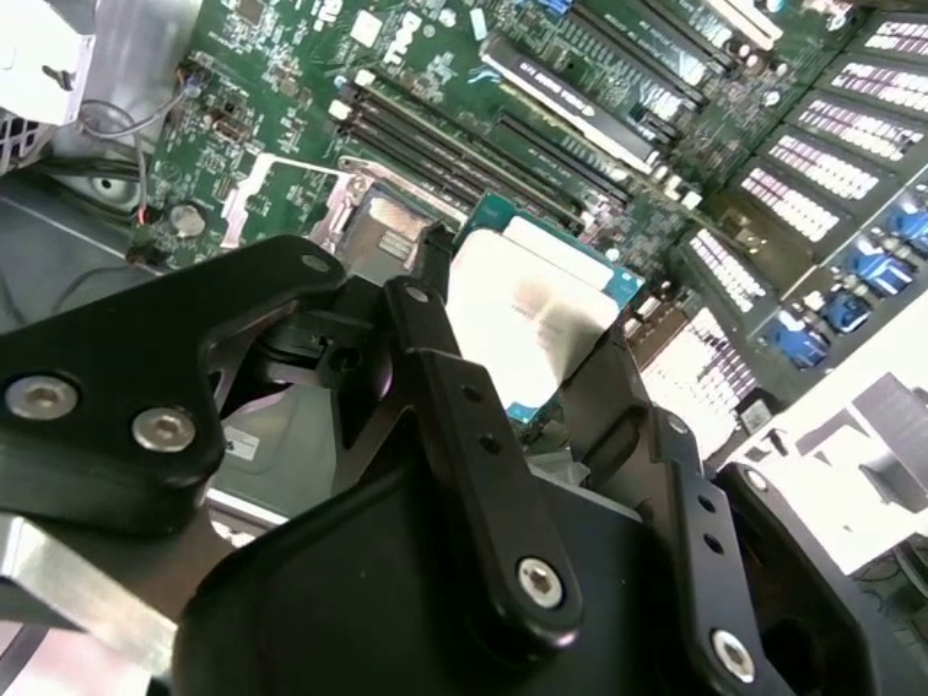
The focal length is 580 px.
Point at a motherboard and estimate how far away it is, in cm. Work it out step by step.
Pixel: (340, 115)
Opposite edges: (163, 137), (763, 137)
Size in pixels = 763 - 163 = 600 px
Physical size ≈ 32.9 cm
Depth = focal length * physical size / size in pixels = 580 * 32.9 / 600 = 31.8 cm
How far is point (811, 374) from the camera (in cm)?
23.1
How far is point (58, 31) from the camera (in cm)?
21.4
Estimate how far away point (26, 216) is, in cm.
32.7
